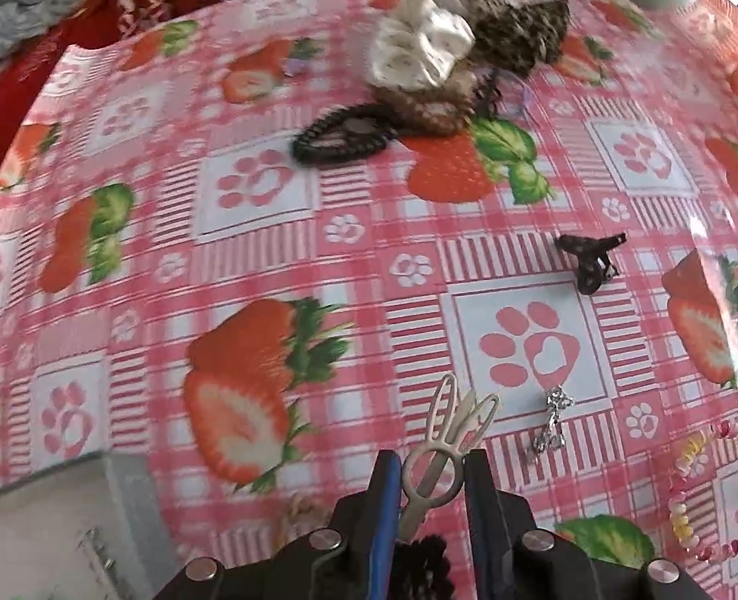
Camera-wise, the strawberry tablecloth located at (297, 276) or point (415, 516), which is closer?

point (415, 516)

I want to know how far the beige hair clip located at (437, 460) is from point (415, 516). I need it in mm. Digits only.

20

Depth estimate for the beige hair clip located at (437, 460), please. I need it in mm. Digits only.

121

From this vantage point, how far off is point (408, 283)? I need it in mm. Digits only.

194

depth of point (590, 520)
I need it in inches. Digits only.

5.6

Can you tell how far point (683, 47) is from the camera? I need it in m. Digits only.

0.308

